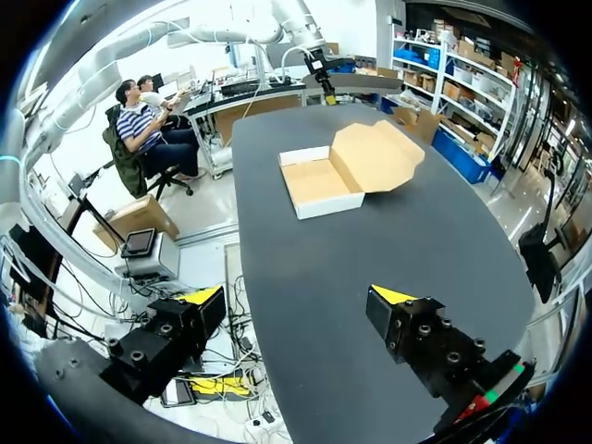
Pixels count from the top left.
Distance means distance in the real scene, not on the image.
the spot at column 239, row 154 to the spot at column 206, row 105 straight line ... 1007 mm
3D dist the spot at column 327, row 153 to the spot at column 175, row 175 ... 1754 mm
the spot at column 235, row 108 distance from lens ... 1369 mm
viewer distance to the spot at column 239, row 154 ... 568 mm
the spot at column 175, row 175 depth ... 1635 mm
